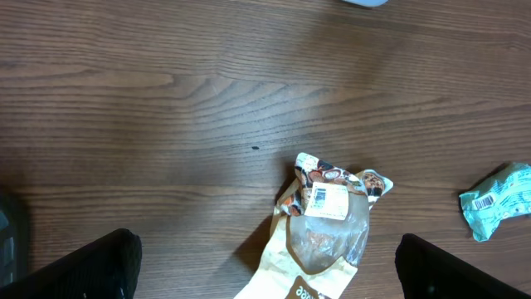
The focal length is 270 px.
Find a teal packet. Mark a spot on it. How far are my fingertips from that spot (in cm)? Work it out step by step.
Where the fingertips would meet: at (263, 245), depth ≈ 9.5 cm
Teal packet: at (496, 202), depth ≈ 37.5 cm
Forward = object depth − fingertip depth = 37.5 − 9.5 = 28.0 cm
Right of the fingertips ≈ 32.5 cm
Down from the fingertips ≈ 3.9 cm
Distance = √(forward² + right² + down²) = √(28.0² + 32.5² + 3.9²) = 43.1 cm
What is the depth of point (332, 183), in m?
0.291
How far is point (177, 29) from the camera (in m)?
0.295
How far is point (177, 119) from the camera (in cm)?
30.0
